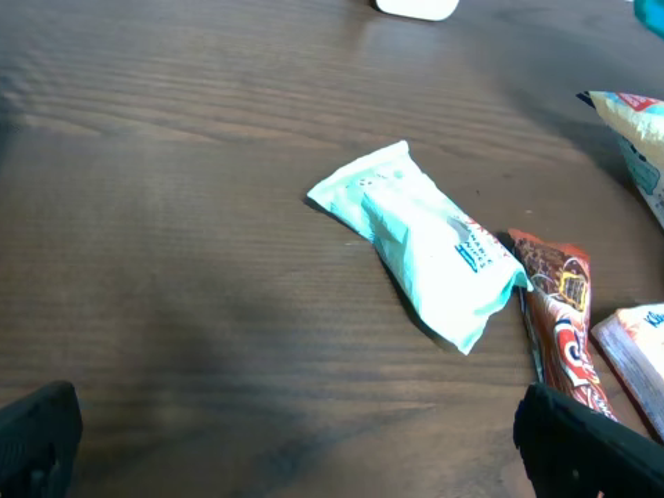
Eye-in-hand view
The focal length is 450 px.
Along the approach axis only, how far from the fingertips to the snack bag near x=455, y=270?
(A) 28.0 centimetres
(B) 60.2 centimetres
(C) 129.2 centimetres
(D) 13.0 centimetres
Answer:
D
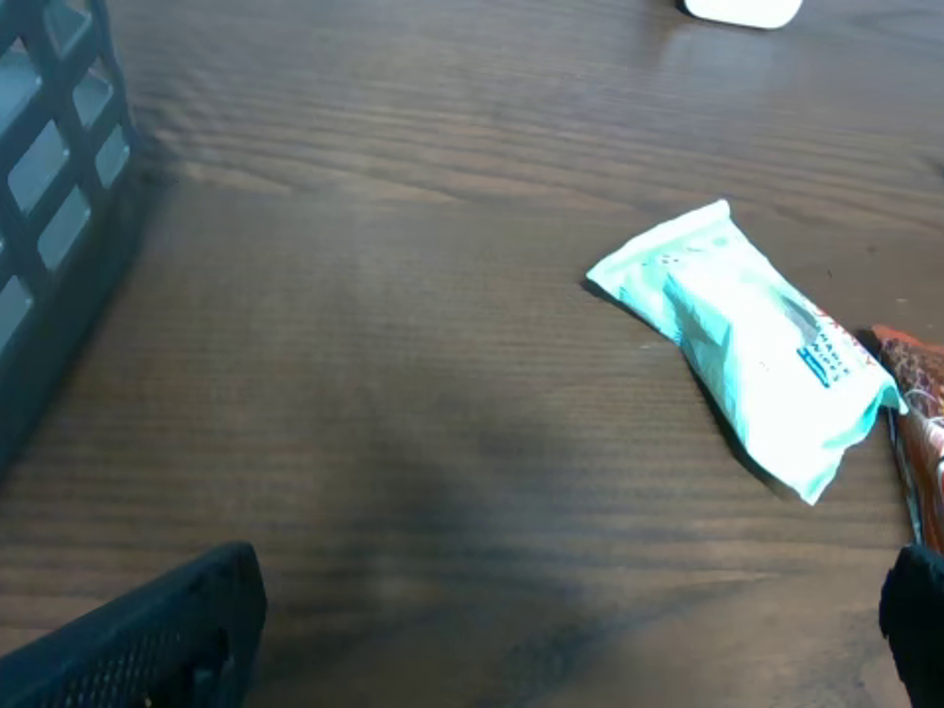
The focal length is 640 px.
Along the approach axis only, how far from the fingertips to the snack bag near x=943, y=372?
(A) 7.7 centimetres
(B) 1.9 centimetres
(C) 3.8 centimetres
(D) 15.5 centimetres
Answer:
D
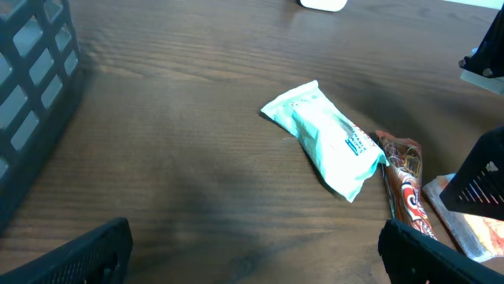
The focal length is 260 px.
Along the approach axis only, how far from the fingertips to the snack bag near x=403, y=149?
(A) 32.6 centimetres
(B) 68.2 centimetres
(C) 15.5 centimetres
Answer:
C
